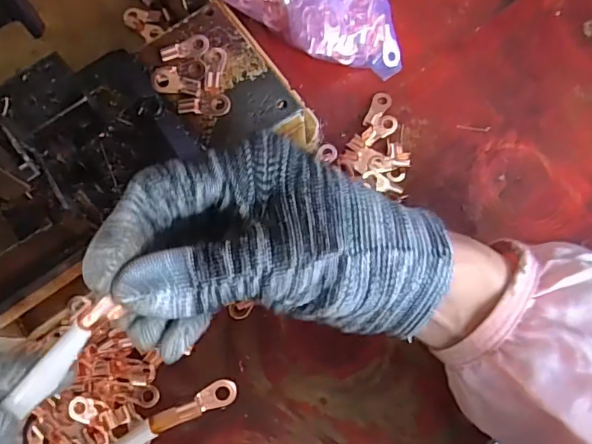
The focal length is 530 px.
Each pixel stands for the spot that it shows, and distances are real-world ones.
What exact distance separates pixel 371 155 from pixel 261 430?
170mm

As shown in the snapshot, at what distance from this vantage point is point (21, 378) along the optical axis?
16.8 centimetres

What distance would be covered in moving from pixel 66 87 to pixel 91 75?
0.037m

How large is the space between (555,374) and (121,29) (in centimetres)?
31.0

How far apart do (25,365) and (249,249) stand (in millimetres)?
81

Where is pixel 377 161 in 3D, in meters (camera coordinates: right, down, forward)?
(0.049, -0.037, 0.322)

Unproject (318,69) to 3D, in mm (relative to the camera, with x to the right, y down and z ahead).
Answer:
(15, -98, 341)

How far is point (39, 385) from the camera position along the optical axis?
17.0cm

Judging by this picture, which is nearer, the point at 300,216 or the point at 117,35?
the point at 300,216

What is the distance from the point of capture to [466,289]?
20.5 centimetres

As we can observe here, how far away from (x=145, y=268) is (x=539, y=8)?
0.311 metres

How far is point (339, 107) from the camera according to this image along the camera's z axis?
0.333m

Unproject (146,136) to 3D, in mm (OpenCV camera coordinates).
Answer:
(-73, -42, 258)

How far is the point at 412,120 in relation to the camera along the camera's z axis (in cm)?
33.0

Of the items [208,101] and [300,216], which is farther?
[208,101]

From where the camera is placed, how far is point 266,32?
343 millimetres

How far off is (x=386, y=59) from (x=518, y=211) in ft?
0.407

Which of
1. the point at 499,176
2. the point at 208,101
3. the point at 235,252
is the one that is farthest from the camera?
the point at 499,176

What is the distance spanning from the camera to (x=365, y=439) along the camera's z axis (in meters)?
0.282

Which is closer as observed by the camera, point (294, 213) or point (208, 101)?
point (294, 213)

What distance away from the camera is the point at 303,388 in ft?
0.957

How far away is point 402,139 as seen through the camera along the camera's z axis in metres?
0.326

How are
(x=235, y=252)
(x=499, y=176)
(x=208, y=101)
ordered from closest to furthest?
(x=235, y=252)
(x=208, y=101)
(x=499, y=176)
